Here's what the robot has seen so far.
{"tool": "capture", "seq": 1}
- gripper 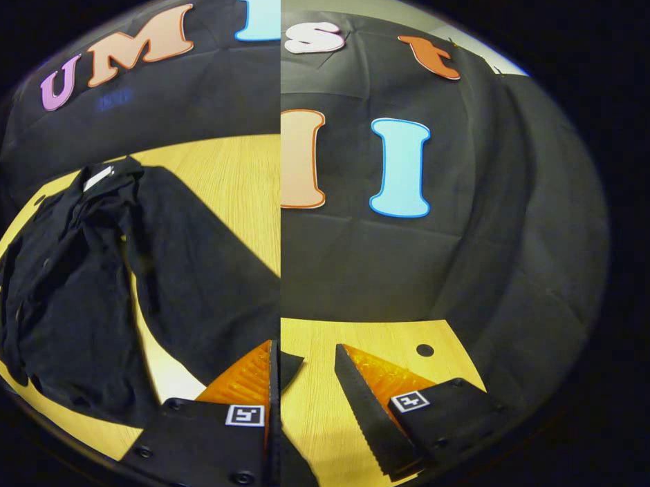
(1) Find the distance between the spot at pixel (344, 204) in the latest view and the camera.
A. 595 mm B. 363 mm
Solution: A. 595 mm
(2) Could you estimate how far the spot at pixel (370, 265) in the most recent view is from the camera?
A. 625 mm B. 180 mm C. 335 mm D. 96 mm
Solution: A. 625 mm
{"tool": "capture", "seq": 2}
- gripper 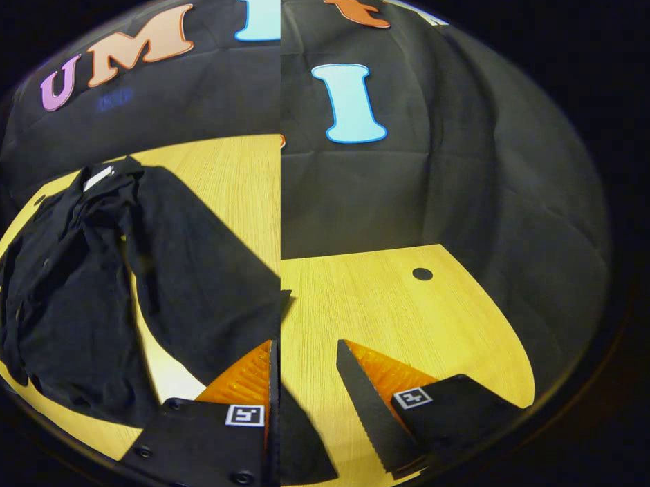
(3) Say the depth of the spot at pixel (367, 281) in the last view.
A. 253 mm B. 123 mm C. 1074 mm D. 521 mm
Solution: D. 521 mm
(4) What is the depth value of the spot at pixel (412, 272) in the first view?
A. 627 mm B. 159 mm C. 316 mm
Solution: A. 627 mm
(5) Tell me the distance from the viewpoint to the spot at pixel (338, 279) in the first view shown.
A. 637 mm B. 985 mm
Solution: A. 637 mm
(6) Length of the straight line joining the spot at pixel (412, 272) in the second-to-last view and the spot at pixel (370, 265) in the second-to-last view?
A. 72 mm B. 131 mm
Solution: B. 131 mm
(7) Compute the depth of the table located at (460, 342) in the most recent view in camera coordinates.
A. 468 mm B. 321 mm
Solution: B. 321 mm
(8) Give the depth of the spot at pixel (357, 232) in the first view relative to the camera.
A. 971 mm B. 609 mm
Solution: B. 609 mm
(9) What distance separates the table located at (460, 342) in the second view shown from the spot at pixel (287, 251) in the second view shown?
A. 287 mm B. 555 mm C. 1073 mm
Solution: B. 555 mm
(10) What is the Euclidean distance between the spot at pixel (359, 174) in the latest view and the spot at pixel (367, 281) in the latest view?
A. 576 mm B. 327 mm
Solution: B. 327 mm
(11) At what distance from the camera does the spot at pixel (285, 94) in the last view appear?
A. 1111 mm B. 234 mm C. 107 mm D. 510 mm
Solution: D. 510 mm
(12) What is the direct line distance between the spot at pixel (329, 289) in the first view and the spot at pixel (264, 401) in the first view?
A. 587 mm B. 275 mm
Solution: A. 587 mm
